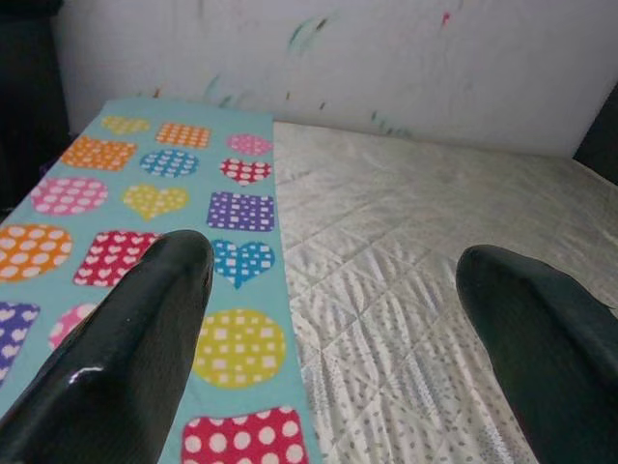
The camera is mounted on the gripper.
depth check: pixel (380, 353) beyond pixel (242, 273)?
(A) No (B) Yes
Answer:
(A) No
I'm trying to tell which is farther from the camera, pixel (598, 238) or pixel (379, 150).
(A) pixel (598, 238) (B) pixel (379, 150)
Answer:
(B) pixel (379, 150)
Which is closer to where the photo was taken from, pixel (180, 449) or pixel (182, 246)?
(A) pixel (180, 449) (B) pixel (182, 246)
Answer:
(B) pixel (182, 246)
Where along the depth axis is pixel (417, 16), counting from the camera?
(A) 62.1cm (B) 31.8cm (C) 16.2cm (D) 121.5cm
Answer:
(D) 121.5cm
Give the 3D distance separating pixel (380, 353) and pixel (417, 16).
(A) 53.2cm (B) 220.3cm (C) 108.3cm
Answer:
(C) 108.3cm
